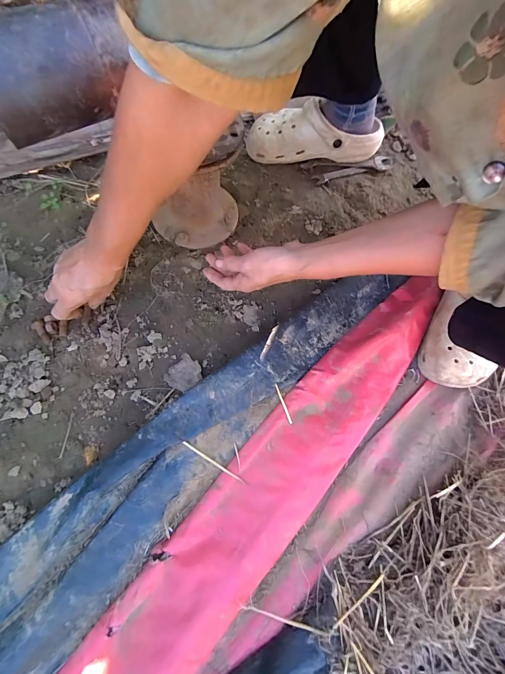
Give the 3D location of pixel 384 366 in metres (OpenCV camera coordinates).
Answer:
(0.195, 0.044, 0.453)

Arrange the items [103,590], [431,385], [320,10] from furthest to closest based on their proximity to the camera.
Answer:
[431,385]
[103,590]
[320,10]

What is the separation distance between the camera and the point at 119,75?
0.28 m

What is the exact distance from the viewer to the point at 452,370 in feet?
1.45

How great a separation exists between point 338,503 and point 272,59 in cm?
44.2

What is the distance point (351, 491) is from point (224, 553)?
0.17 metres

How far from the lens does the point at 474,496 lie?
0.37 metres

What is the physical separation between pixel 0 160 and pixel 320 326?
0.61 meters

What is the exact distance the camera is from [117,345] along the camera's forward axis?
0.45 meters

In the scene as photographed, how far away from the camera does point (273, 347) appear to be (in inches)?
17.46

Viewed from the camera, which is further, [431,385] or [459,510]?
[431,385]

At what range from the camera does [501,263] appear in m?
0.24

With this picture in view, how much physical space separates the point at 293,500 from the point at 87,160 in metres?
0.68

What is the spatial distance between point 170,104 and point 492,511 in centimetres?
52.7

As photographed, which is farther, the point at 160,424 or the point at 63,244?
the point at 63,244

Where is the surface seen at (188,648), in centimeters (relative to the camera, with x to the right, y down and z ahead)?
(-6.4, 31.0, 30.5)

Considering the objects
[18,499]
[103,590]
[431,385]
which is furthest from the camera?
[431,385]

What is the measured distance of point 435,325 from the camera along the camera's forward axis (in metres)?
0.47

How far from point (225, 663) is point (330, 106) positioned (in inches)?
30.12

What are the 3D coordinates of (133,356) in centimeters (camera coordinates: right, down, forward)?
(-17.4, 2.9, 44.7)

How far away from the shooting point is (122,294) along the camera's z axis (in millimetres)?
481

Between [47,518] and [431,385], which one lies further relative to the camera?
[431,385]

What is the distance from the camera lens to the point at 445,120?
0.17 m
